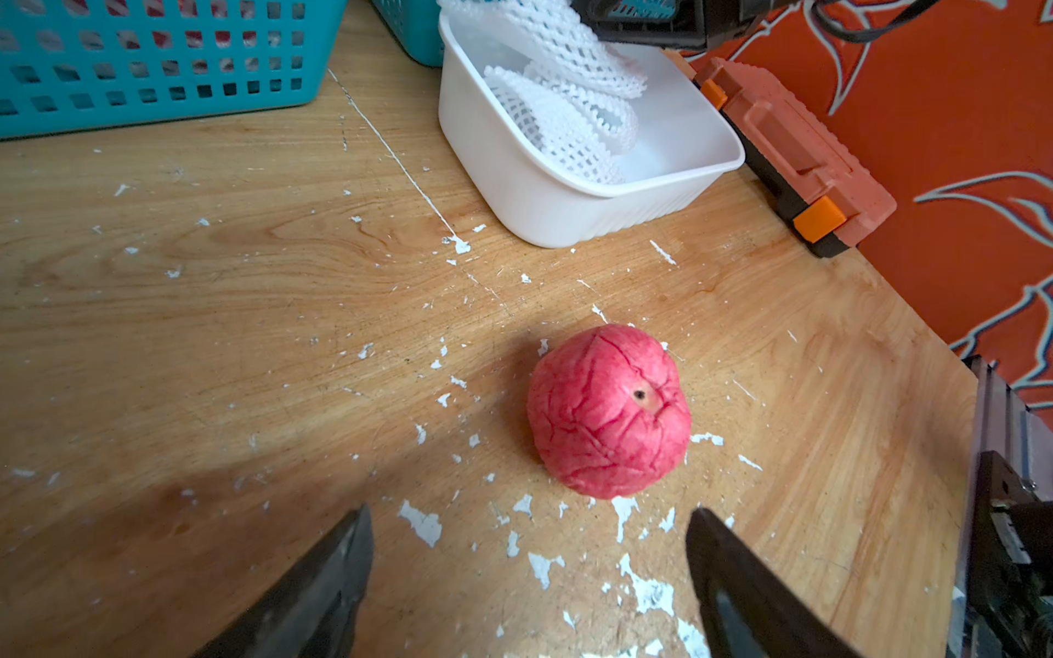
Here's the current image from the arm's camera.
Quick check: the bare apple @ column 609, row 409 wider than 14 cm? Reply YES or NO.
NO
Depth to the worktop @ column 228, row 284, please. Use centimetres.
Roughly 16.0 cm
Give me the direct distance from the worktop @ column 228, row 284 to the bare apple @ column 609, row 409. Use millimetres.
Roughly 168 mm
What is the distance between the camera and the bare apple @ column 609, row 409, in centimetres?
Roughly 13.8 cm
